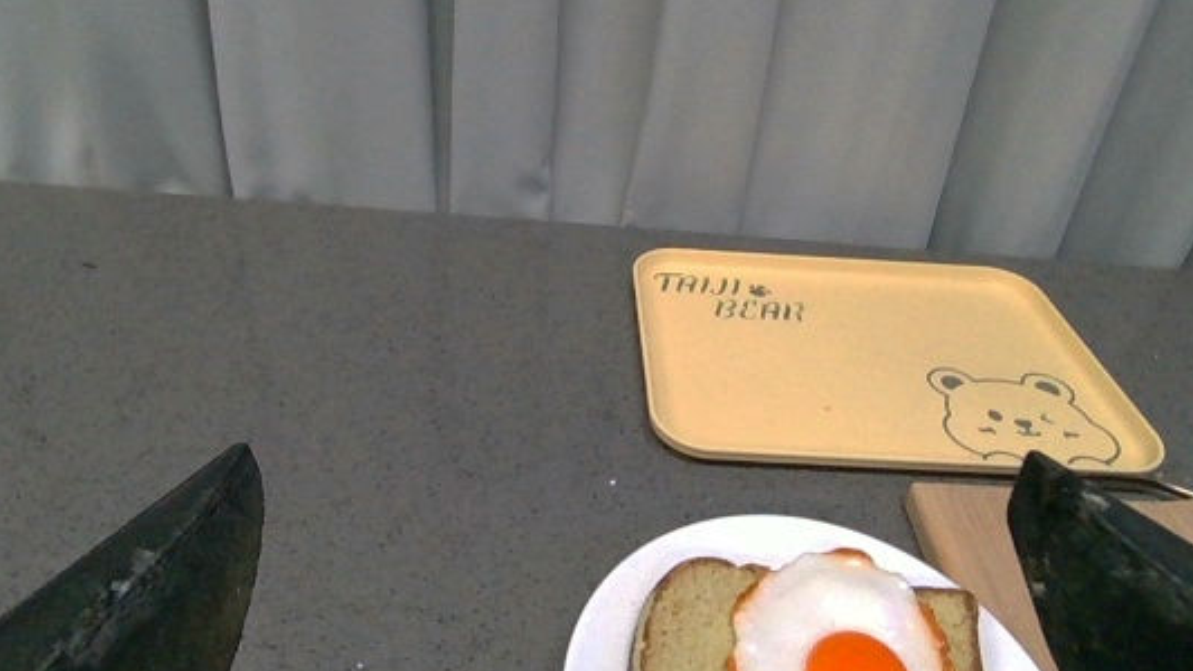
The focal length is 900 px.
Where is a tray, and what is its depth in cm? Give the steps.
Position in the image: (780, 358)
Endpoints: (643, 350), (1110, 377)
Apparent size = √((1110 − 643)² + (377 − 350)²) = 468 px
Actual size ≈ 31.3 cm
Distance from the camera = focal length × actual size ÷ apparent size = 900 × 31.3 ÷ 468 = 60.2 cm
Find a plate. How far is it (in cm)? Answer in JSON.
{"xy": [609, 627], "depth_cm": 38.1}
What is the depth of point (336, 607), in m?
0.41
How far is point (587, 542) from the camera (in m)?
0.46
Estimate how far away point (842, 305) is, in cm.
66.4
